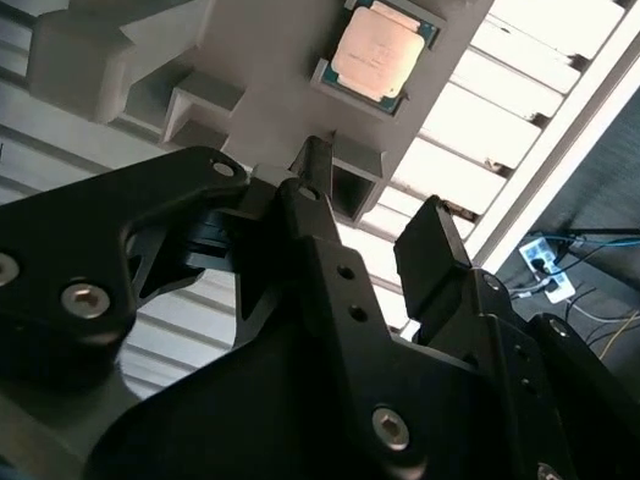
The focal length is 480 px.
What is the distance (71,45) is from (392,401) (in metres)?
0.148

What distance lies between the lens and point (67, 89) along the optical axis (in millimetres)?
159

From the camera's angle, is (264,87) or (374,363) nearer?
(374,363)

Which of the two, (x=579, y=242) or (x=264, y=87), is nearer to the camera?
(x=264, y=87)

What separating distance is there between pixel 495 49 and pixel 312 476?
28.0cm

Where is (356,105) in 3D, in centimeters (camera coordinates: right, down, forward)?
(2.2, -8.0, 28.3)

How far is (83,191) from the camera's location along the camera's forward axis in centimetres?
8.4

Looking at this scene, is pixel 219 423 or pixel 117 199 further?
pixel 117 199

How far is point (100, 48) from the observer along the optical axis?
0.500ft

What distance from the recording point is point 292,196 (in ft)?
0.358

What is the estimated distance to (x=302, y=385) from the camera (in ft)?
0.240

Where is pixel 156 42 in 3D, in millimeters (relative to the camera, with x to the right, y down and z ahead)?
(-70, -85, 206)

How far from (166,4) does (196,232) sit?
6.18 inches

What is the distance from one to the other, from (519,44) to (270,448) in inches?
11.24

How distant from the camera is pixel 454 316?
114 millimetres

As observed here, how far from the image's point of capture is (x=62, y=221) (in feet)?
0.249

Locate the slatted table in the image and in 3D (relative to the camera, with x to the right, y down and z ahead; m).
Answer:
(525, 98), at (0.129, -0.089, 0.293)

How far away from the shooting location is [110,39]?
15.4 centimetres
